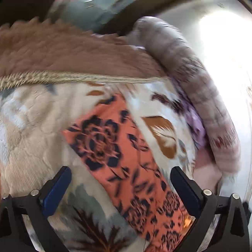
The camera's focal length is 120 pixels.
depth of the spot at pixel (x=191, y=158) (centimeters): 45.0
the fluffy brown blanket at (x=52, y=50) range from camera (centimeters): 10.4
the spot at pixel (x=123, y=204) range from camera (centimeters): 12.7
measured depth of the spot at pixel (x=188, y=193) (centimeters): 7.0
